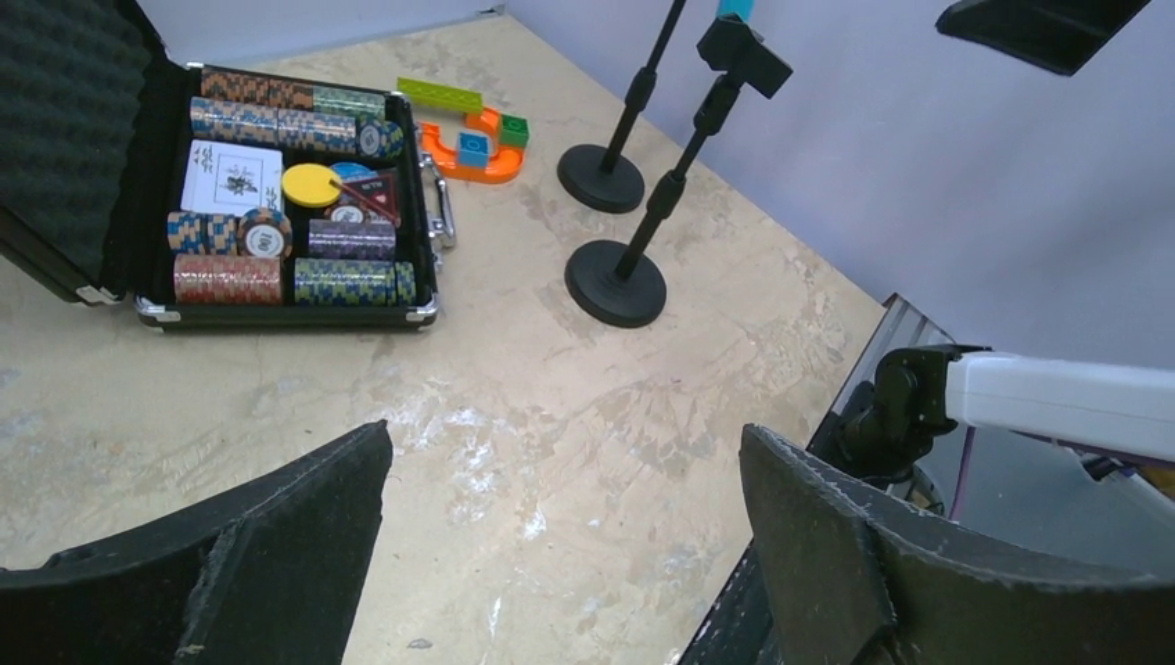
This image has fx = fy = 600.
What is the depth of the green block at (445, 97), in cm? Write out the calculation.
Actual span ≈ 9.4 cm
Endpoints: (398, 88), (482, 105)
Span in pixels = √((482 − 398)² + (105 − 88)²) = 86 px
Depth = focal length × actual span ÷ span in pixels = 600 × 9.4 ÷ 86 = 65.6 cm
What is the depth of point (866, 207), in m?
0.761
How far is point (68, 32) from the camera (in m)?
0.433
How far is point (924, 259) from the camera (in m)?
0.752
